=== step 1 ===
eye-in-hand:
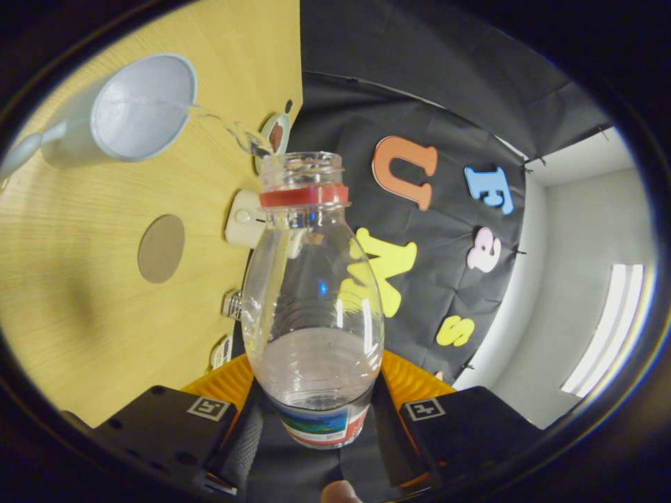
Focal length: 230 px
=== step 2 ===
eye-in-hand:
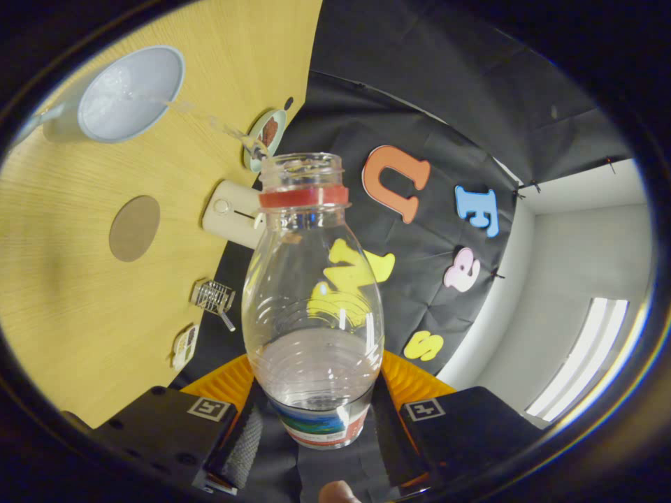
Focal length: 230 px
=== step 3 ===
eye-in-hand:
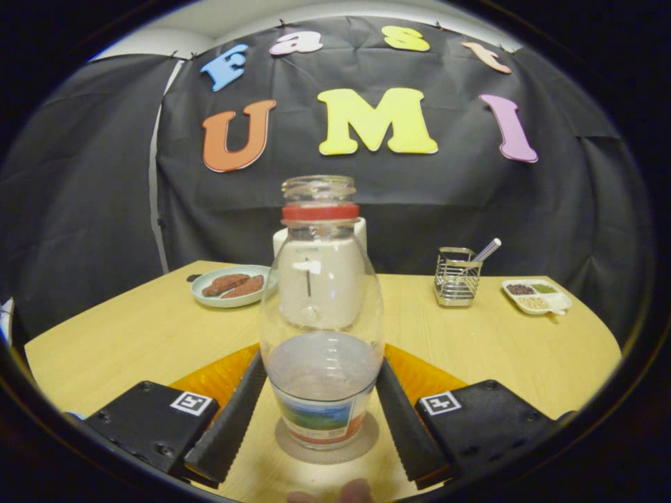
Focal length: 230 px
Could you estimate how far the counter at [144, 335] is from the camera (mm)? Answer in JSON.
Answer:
{"result_mm": 277}
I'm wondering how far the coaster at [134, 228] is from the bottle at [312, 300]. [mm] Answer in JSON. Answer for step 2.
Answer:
{"result_mm": 330}
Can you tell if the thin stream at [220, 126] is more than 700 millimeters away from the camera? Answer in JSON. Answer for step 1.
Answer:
{"result": false}
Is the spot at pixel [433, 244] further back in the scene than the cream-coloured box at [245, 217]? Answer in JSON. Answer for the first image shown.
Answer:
{"result": true}
